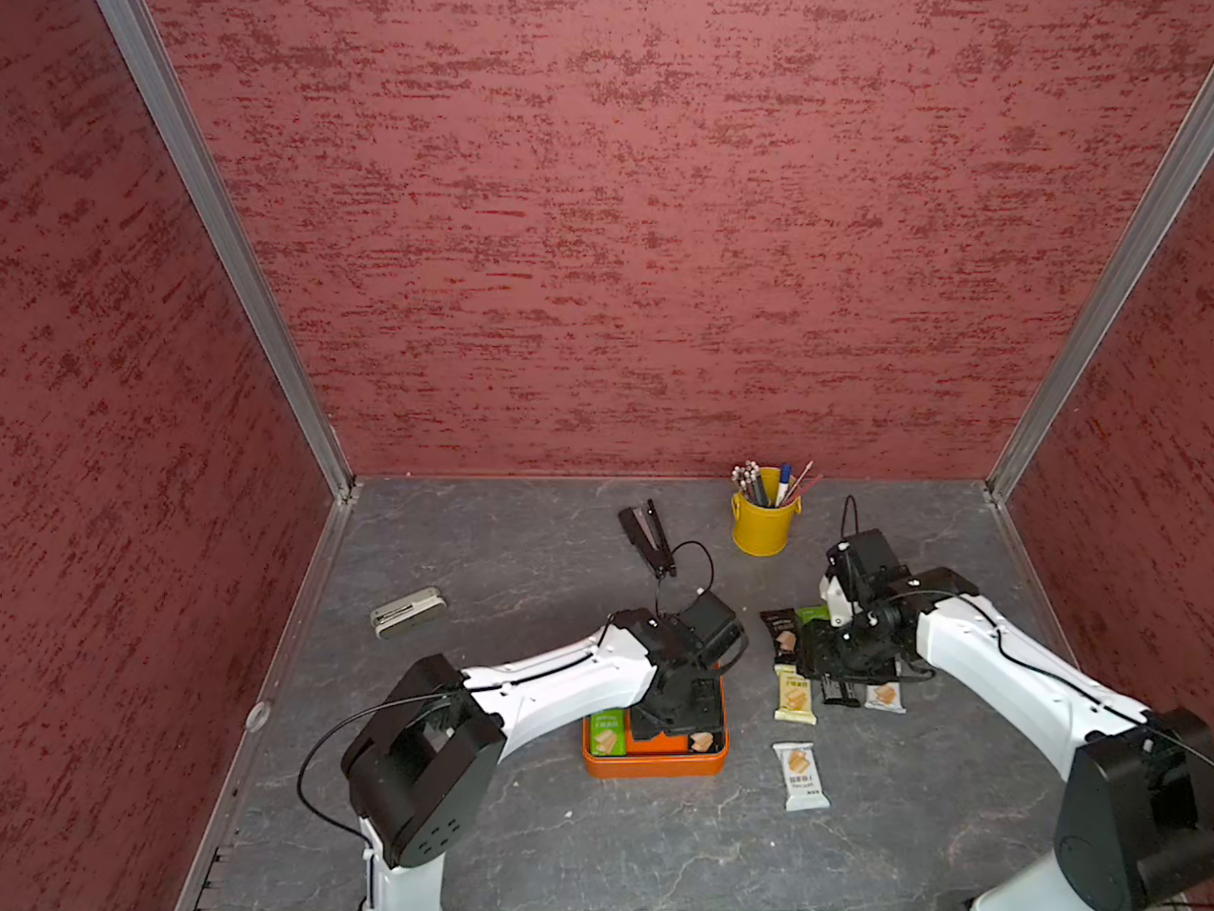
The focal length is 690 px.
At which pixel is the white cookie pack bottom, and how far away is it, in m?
(805, 789), 0.876 m
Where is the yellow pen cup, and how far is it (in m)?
(763, 532), 1.109 m
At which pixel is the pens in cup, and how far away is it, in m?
(778, 484), 1.094 m
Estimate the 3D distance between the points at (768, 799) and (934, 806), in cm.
21.2
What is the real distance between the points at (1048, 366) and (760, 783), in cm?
78.8
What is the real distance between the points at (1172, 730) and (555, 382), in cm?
90.3
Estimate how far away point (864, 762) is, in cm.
91.2
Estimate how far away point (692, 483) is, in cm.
124.0
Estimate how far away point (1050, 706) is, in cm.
50.0
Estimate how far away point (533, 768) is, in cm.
90.6
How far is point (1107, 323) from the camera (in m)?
1.00
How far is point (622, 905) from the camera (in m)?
0.80
